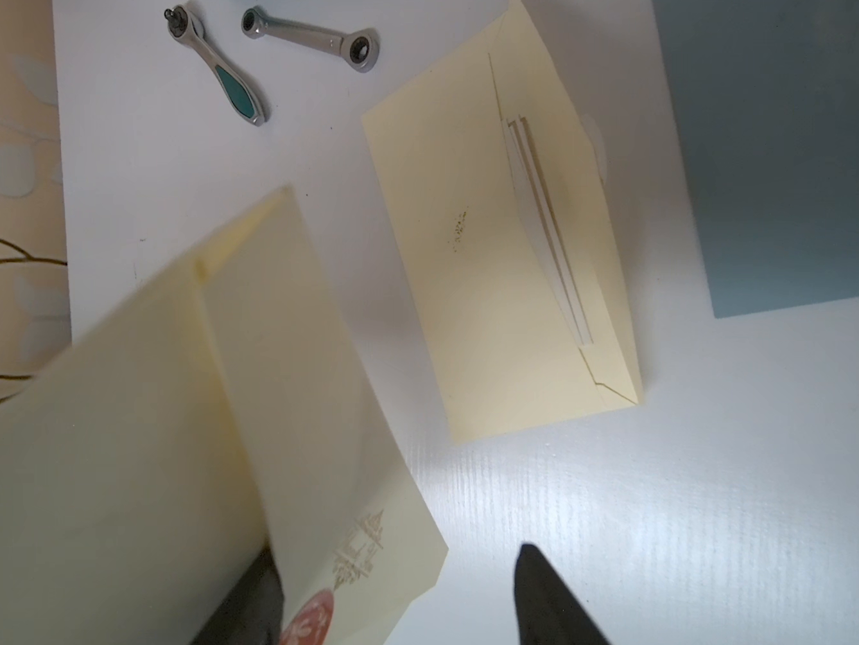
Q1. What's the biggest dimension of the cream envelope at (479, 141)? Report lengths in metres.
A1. It's 0.219 m long.

